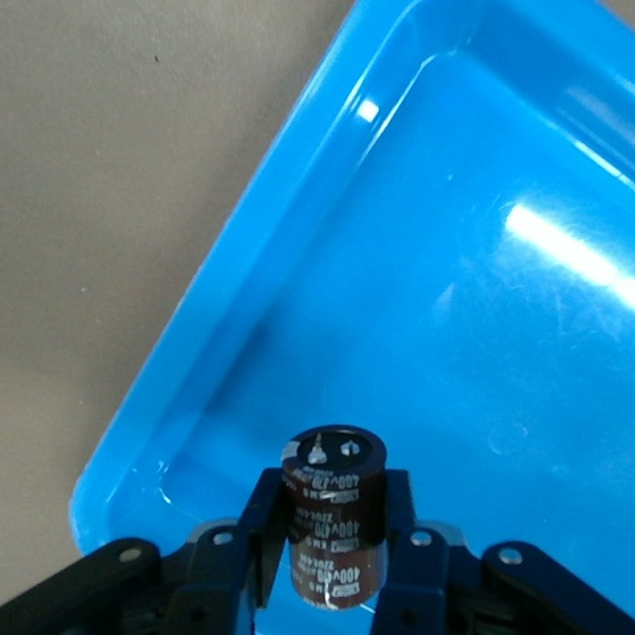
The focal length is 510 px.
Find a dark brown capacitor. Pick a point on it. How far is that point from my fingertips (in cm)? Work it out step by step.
Where the fingertips would meet: at (334, 516), depth: about 16.4 cm
Dark brown capacitor: at (332, 523), depth: about 13.3 cm
Forward = object depth - fingertip depth = 13.3 - 16.4 = -3.1 cm
Right of the fingertips: about 0.1 cm
Down from the fingertips: about -1.0 cm
Total distance = sqrt(forward^2 + right^2 + down^2) = sqrt((-3.1)^2 + 0.1^2 + (-1.0)^2) = 3.3 cm
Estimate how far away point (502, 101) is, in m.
0.176
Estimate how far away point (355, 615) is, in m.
0.230
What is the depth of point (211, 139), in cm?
18.4
